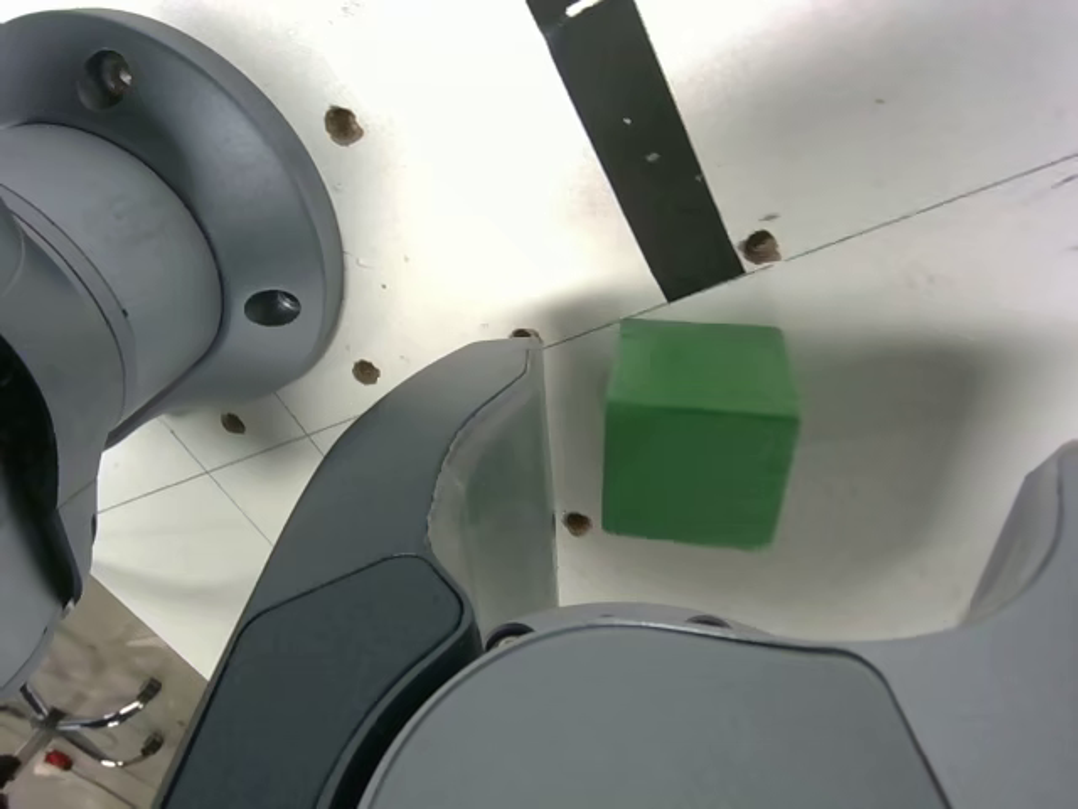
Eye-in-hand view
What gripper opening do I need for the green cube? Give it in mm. 40
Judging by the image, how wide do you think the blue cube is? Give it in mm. not visible
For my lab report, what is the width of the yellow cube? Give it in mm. yellow cube not visible
